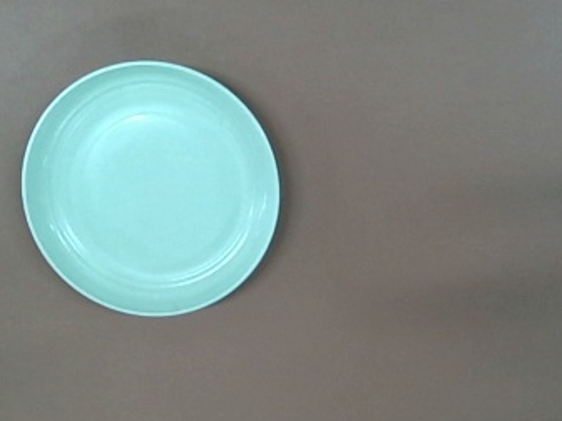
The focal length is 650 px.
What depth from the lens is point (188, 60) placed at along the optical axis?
0.504 metres

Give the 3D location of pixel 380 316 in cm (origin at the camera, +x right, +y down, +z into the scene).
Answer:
(8.3, 9.0, 54.4)

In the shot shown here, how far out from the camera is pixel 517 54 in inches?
19.87

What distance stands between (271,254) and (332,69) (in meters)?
0.155

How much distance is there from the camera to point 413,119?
0.514 m

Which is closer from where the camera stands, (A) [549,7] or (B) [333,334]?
(A) [549,7]

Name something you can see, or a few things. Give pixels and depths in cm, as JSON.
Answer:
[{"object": "green plate", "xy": [151, 189], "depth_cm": 51.9}]

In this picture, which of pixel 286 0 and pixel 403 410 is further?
pixel 403 410

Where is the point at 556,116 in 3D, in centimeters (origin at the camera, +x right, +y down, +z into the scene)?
(21.5, -7.3, 51.3)

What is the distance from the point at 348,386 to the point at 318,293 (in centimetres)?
9.0

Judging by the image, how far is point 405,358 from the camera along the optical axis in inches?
21.70

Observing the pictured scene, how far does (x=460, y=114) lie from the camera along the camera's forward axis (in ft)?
1.683

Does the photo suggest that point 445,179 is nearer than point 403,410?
Yes

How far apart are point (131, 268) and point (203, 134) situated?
4.92 inches

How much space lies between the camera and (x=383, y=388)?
1.826 feet

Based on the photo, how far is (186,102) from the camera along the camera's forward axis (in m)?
0.503

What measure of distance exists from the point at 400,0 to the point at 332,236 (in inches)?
7.42

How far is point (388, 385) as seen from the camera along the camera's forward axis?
556 mm
